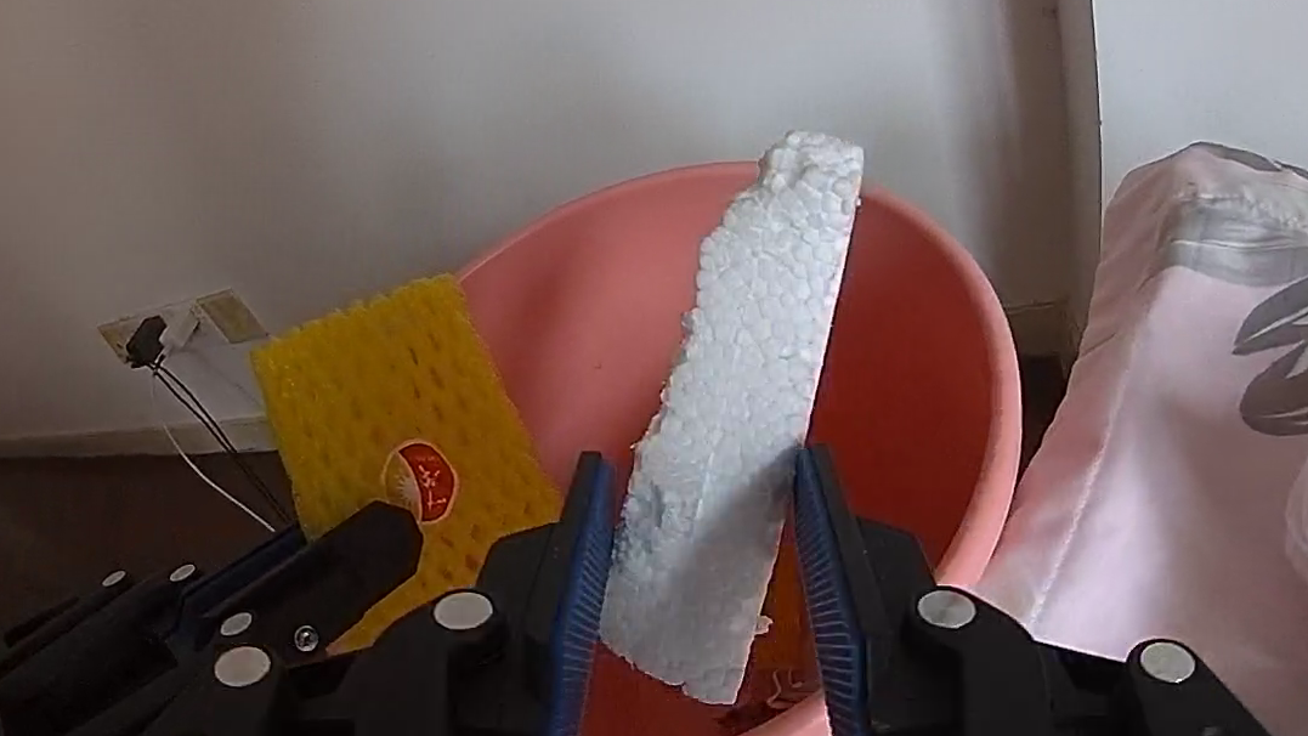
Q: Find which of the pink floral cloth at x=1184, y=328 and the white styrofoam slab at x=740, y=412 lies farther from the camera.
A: the pink floral cloth
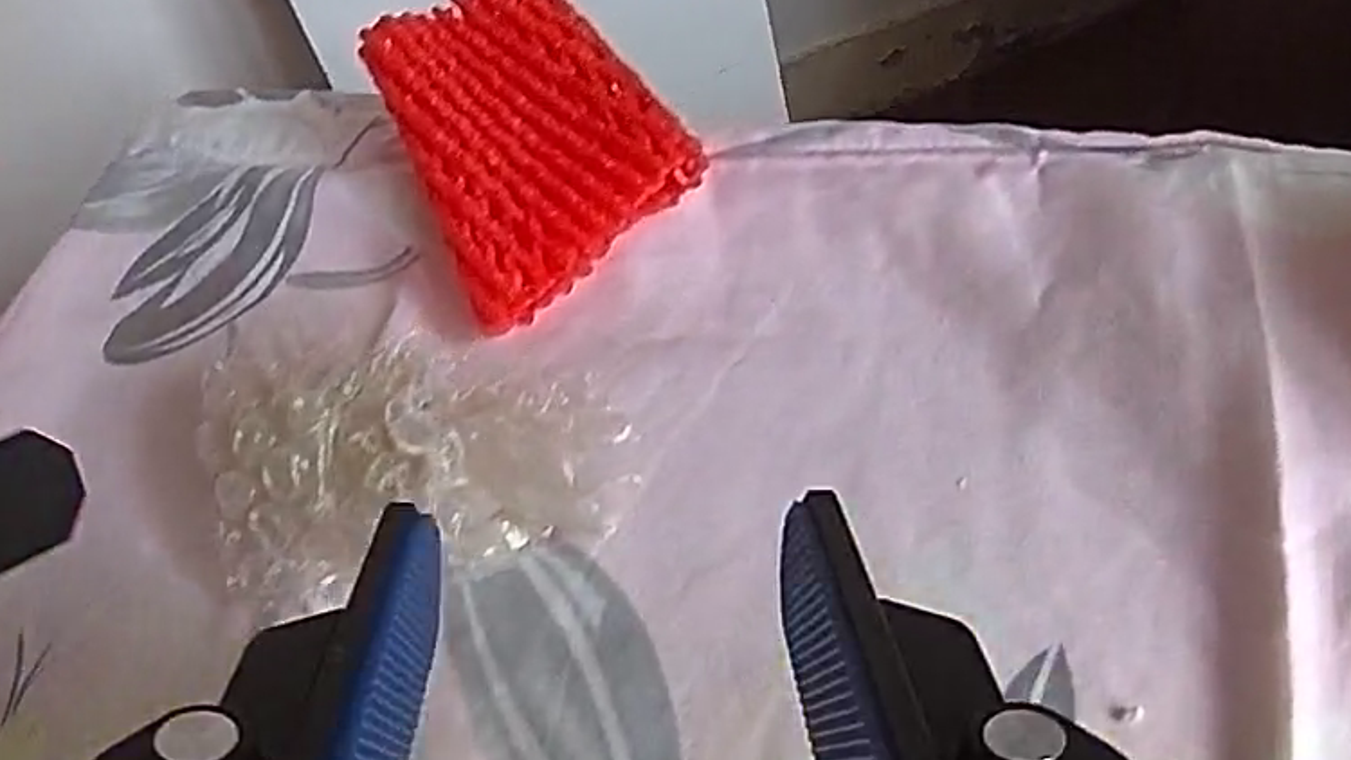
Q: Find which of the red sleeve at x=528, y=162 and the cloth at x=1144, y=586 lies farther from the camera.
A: the red sleeve
